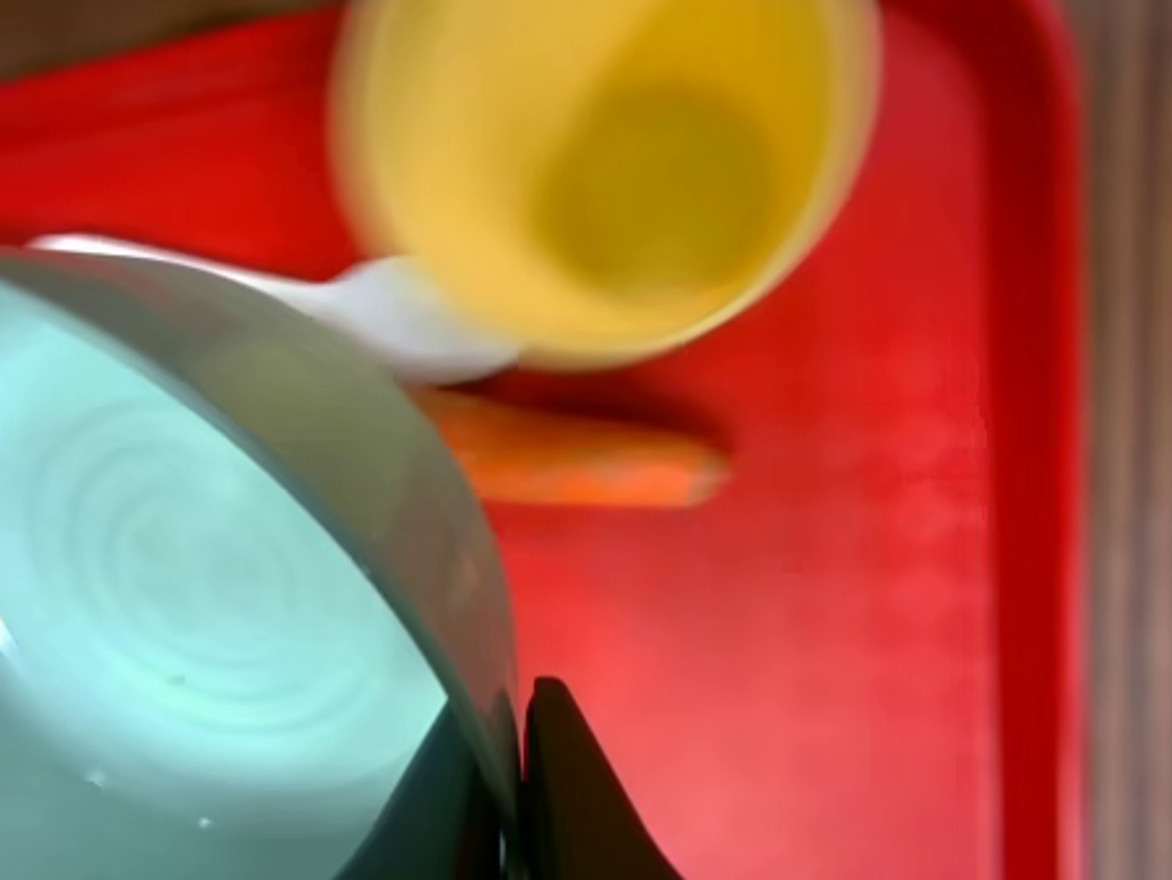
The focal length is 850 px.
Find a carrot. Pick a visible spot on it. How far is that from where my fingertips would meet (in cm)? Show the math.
Where the fingertips would meet: pixel (511, 718), depth ≈ 9.5 cm
Carrot: pixel (537, 456), depth ≈ 19.8 cm
Ahead = object depth − fingertip depth = 19.8 − 9.5 = 10.3 cm
Right of the fingertips ≈ 0.5 cm
Down from the fingertips ≈ -2.5 cm
Distance = √(ahead² + right² + down²) = √(10.3² + 0.5² + (-2.5)²) = 10.6 cm
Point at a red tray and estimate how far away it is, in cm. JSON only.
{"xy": [811, 636], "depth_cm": 20.4}
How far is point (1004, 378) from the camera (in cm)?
18.0
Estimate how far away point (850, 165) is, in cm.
18.8
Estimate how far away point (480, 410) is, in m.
0.204
